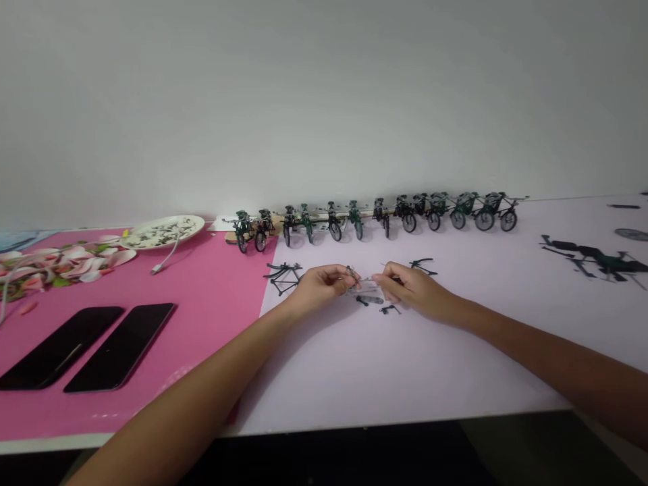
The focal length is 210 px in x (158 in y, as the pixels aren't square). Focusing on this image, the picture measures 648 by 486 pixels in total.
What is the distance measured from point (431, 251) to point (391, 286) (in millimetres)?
235

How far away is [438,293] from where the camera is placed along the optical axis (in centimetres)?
29.8

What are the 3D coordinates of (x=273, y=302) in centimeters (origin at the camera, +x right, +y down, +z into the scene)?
(-9.3, 14.6, 39.7)

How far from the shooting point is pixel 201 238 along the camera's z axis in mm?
628

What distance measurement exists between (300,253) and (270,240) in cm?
11.8

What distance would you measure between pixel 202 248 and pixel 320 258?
0.333m

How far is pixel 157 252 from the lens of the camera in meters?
0.595

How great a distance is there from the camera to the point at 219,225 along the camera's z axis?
27.10 inches

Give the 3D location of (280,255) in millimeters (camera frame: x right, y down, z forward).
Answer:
(-105, 40, 529)

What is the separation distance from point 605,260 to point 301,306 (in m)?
0.656

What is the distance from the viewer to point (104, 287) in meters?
0.490

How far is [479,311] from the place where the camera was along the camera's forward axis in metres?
0.290

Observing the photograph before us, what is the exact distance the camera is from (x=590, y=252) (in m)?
0.452

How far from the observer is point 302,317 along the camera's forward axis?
306 mm

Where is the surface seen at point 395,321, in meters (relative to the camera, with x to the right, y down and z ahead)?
(0.113, 0.165, 0.327)

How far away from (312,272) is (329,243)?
0.214 m

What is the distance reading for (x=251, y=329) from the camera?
28.6 cm
